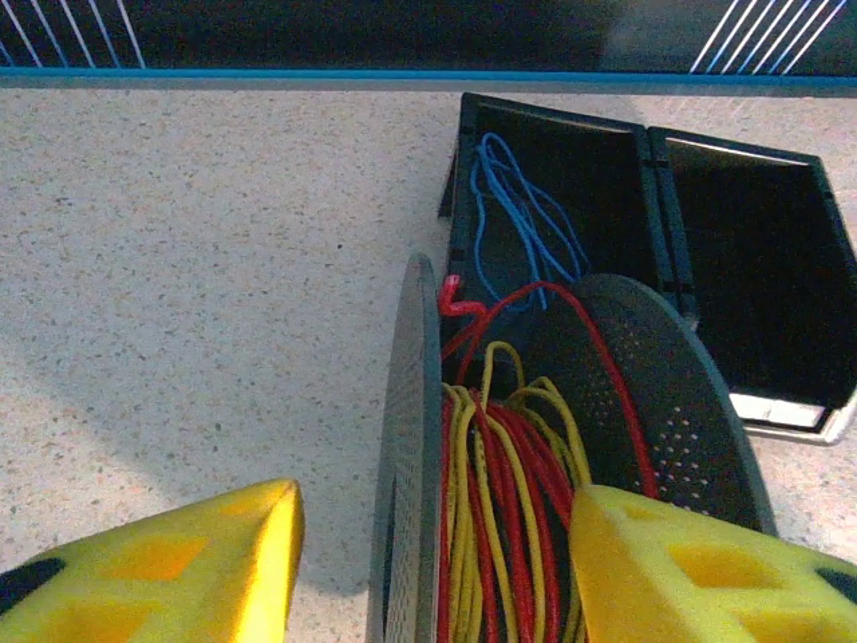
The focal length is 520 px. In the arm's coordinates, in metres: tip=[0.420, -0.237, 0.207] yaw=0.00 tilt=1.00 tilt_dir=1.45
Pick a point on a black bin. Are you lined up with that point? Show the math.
Black bin: pixel (763, 255)
Where the gripper would land if lowered straight down: (368, 576)
Gap right in the image ≈ 0.262 m
Gap up in the image ≈ 0.206 m
Image right, in the arm's axes = (cos(yaw), sin(yaw)) = (cos(0.00), sin(0.00)) = (1.000, 0.000)
Image up, in the arm's axes = (-sin(yaw), cos(yaw)) = (0.000, 1.000)
Move = gap right · image right + gap up · image up = 0.262 · (1.000, 0.000) + 0.206 · (0.000, 1.000) = (0.262, 0.206) m
New position = tip + move = (0.420, -0.237) + (0.262, 0.206) = (0.682, -0.031) m
Distance to move = √(0.262² + 0.206²) = 0.333 m
Lined up (within 0.02 m)? 0.333 ≥ 0.02, so no
